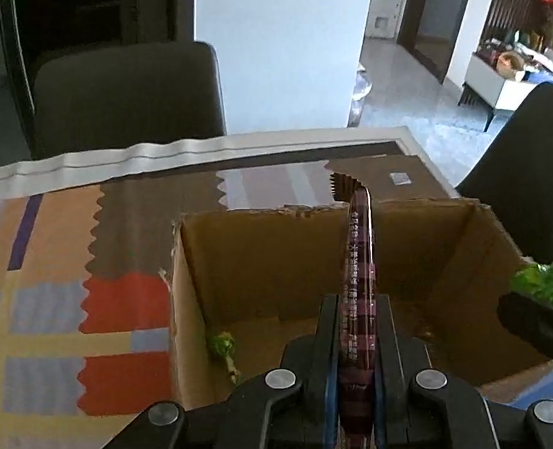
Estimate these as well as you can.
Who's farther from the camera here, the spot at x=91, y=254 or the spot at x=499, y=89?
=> spot at x=499, y=89
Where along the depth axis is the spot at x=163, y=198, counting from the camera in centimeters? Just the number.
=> 48.6
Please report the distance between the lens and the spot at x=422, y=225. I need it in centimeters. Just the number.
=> 27.8
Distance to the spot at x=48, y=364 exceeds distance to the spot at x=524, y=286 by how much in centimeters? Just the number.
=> 19.3
